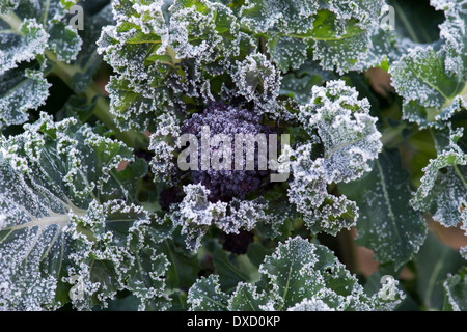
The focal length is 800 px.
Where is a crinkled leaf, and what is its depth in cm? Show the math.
Pixel: (292, 284)
Edge pixels: (190, 288), (400, 293)
Size in pixels = sqrt((400 - 190)^2 + (293 - 288)^2) = 210 px
Real size ≈ 14.9 cm
Depth = focal length * real size / size in pixels = 800 * 14.9 / 210 = 56.8 cm
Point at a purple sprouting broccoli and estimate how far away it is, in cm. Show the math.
Pixel: (228, 128)
Edge pixels: (221, 104), (232, 196)
Size in pixels = sqrt((232 - 221)^2 + (196 - 104)^2) = 93 px
Real size ≈ 6.5 cm
Depth = focal length * real size / size in pixels = 800 * 6.5 / 93 = 55.9 cm
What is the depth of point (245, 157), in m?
0.56
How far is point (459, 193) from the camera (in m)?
0.61
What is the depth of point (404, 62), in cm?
60.6
